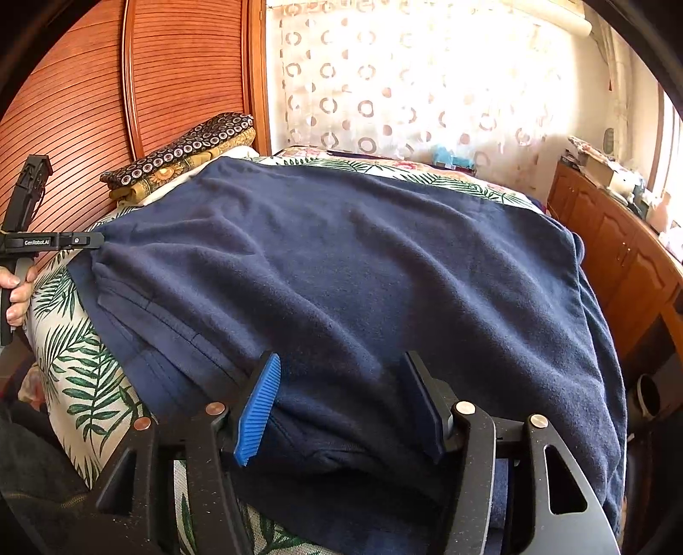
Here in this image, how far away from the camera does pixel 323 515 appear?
82 millimetres

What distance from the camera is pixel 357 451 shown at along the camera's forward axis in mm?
94

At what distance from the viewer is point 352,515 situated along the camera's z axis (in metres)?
0.083

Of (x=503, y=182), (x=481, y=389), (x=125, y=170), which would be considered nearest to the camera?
(x=481, y=389)

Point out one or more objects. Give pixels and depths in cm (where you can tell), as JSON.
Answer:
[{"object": "wooden cabinet", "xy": [618, 243]}, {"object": "curtain", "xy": [406, 86], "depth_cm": 143.3}]

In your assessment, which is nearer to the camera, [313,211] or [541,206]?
[313,211]

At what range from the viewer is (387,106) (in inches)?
62.40

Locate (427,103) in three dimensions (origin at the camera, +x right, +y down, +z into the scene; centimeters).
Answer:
(62.8, -134.9, 147.5)

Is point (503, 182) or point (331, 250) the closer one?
point (331, 250)

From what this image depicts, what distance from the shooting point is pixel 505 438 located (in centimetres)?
6.2

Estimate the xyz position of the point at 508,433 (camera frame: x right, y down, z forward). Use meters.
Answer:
(0.054, 0.045, 0.064)

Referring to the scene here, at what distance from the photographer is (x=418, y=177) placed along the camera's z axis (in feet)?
1.147

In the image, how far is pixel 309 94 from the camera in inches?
66.07

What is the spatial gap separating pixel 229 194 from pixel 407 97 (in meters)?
1.881

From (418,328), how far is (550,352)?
84 mm

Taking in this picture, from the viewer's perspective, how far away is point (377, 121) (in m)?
1.683

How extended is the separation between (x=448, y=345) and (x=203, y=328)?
0.442 feet

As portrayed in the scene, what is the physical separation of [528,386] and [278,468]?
0.120 m
